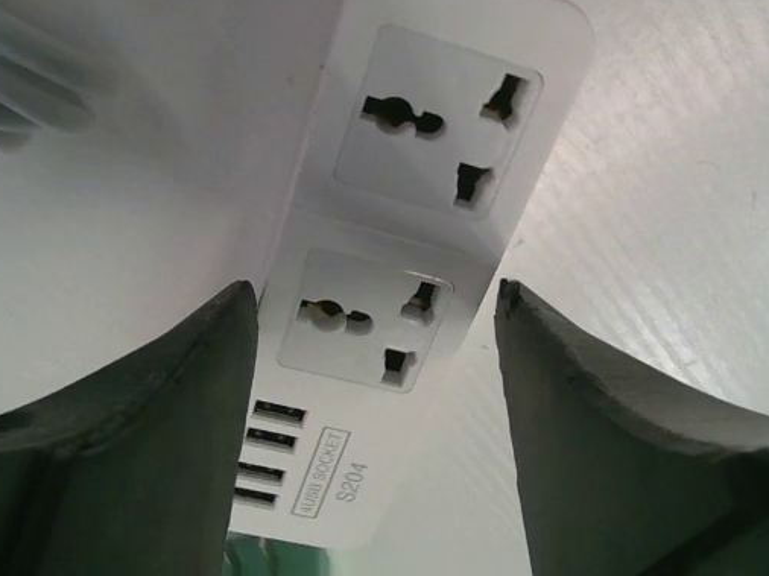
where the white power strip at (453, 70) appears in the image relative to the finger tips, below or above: Above.
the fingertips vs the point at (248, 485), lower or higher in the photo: Higher.
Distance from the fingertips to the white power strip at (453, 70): 2.1in.
